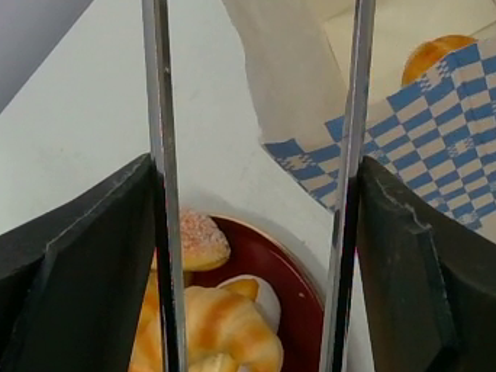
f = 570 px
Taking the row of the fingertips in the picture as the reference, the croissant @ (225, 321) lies below it.
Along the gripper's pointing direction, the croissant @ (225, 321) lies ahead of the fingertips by 50 mm.
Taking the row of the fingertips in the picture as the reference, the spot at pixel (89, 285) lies below it.
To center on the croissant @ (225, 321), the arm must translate left.
